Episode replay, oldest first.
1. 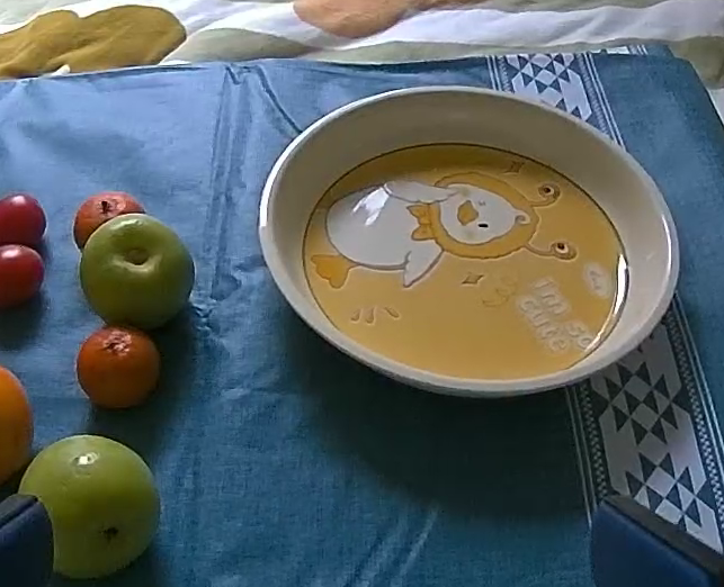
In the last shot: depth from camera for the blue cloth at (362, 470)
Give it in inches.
13.4

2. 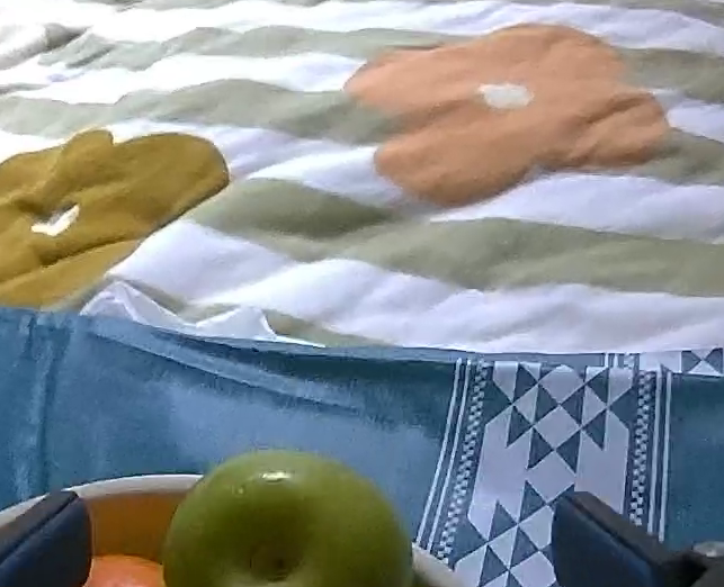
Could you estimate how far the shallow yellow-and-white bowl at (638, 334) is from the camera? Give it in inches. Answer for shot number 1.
13.6

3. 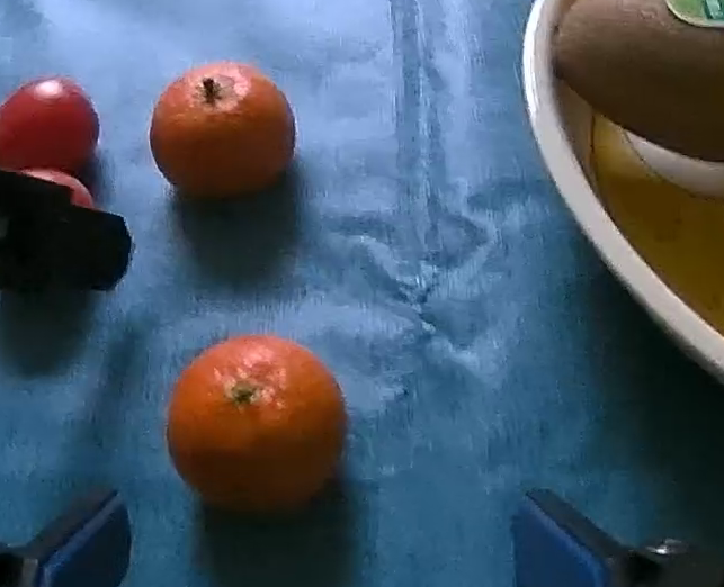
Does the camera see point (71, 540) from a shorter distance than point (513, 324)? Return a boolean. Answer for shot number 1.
True

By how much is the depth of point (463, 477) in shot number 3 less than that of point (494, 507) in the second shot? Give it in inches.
2.7

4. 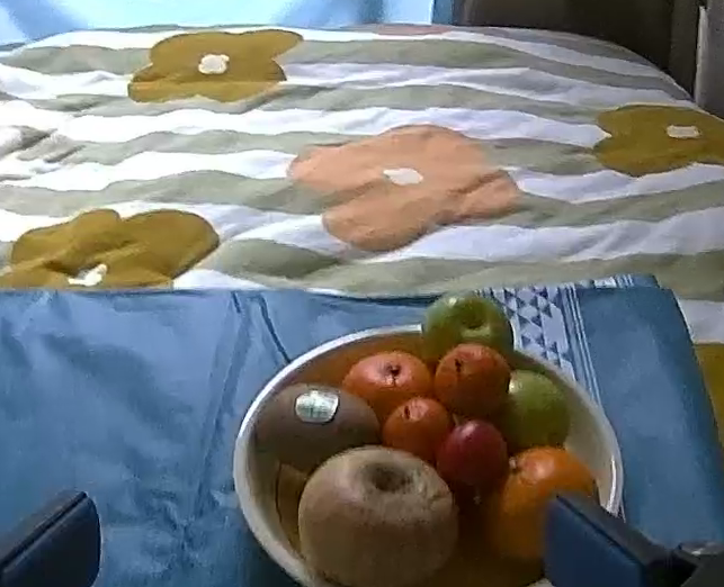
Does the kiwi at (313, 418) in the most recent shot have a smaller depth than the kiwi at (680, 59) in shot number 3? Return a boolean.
False

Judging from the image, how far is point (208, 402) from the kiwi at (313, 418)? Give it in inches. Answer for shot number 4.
4.4

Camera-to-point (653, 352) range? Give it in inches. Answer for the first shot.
15.1

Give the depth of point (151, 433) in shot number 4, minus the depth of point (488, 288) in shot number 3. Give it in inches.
11.1

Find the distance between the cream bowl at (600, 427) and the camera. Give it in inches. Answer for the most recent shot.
17.2

